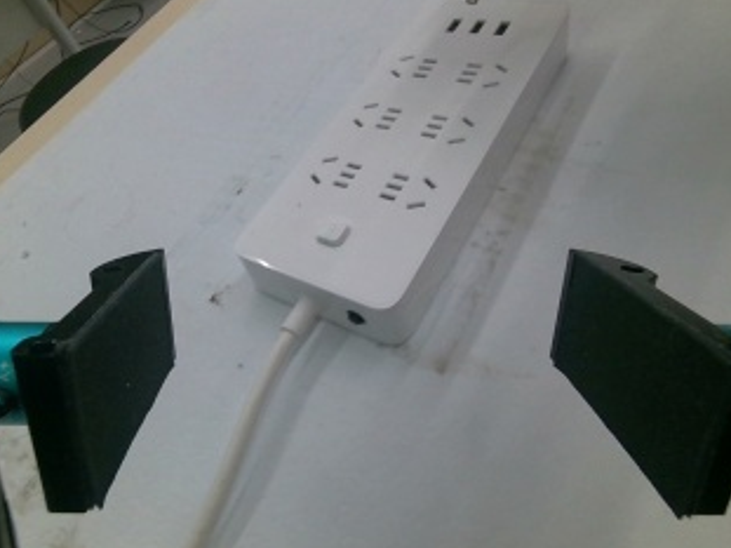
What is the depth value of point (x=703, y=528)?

Depth: 16.5 cm.

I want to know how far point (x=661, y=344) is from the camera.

Somewhere near 8.0 cm.

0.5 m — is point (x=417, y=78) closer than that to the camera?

Yes

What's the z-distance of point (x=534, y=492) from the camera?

17.8 cm, roughly.

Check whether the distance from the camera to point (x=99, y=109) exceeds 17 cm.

Yes

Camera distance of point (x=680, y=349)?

It's about 7.7 cm away.

